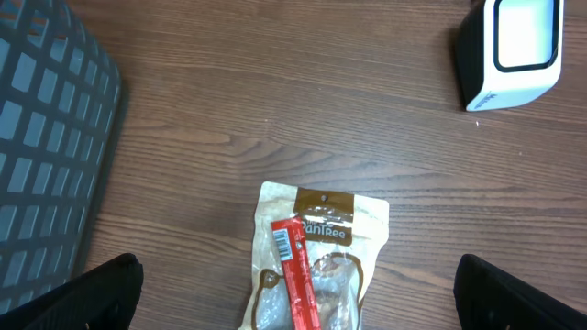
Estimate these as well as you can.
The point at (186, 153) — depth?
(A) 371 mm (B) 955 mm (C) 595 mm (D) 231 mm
A
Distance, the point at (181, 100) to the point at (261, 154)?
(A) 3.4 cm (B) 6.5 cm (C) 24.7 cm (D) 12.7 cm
D
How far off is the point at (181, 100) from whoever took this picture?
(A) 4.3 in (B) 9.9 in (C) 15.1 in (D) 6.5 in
C
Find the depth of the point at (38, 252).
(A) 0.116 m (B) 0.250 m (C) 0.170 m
B
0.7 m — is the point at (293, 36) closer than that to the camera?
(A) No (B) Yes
B
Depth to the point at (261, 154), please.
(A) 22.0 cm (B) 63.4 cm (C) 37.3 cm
C
